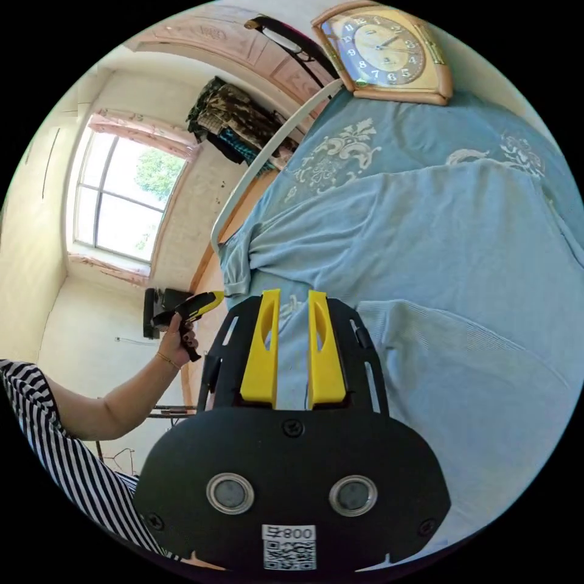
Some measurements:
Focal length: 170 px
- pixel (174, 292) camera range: 3.433 m
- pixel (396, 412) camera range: 0.163 m
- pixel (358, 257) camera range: 0.246 m
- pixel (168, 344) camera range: 0.323 m
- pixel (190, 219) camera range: 2.516 m
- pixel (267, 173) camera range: 2.095 m
